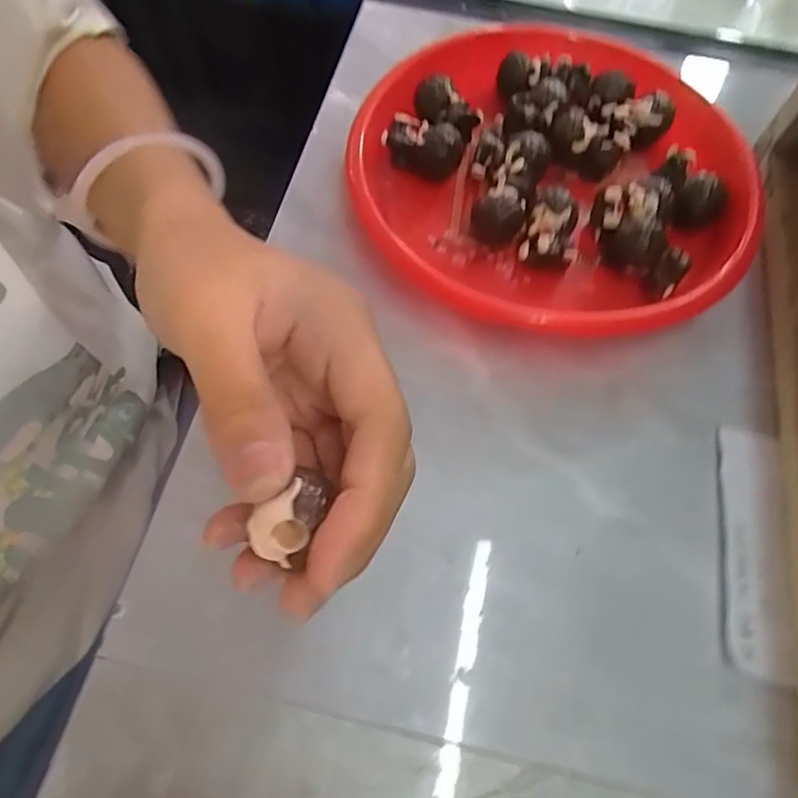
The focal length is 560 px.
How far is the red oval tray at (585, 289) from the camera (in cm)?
28.4
